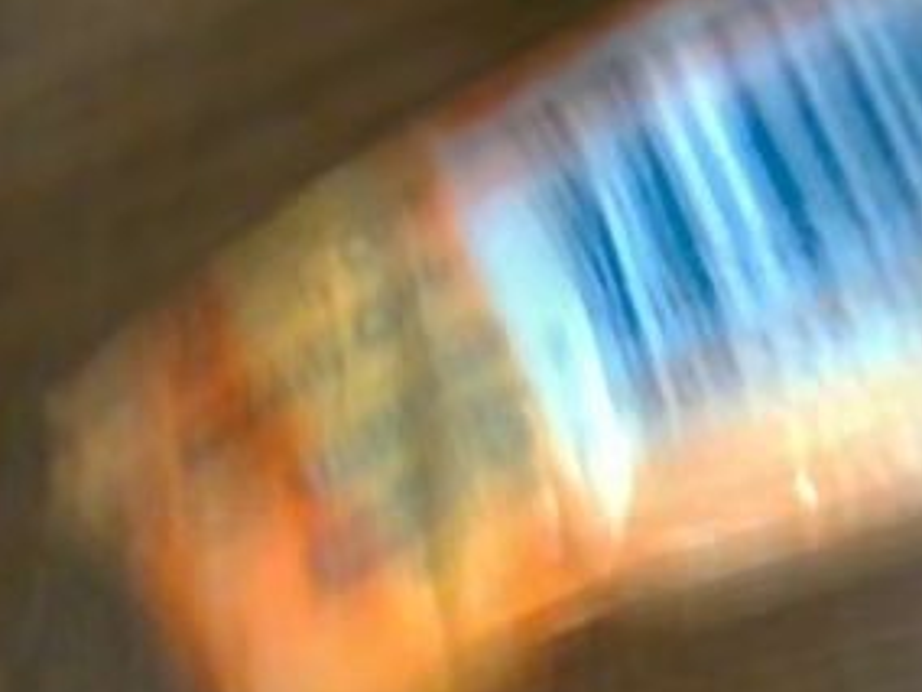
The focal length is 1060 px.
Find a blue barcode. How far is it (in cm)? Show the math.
Position in the image: (787, 170)
Edges: (773, 7), (906, 331)
Apparent size = √((906 − 773)² + (331 − 7)²) = 350 px
Real size ≈ 3.3 cm
Distance = focal length × real size ÷ apparent size = 1060 × 3.3 ÷ 350 = 10.0 cm
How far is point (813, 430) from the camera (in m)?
0.098
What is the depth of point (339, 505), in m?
0.107
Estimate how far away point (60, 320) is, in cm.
11.3
